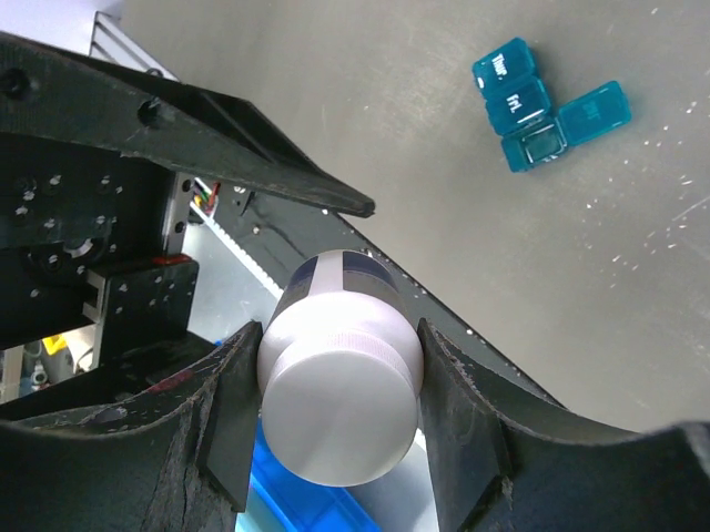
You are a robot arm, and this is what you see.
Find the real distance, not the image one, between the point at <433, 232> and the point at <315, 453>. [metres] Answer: 0.295 m
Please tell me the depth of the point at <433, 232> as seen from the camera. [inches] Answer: 15.1 in
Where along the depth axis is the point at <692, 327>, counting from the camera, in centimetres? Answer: 28.5 cm
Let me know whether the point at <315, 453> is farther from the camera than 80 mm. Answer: yes
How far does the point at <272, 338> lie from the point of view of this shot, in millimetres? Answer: 122 mm
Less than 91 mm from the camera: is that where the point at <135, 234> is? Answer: no
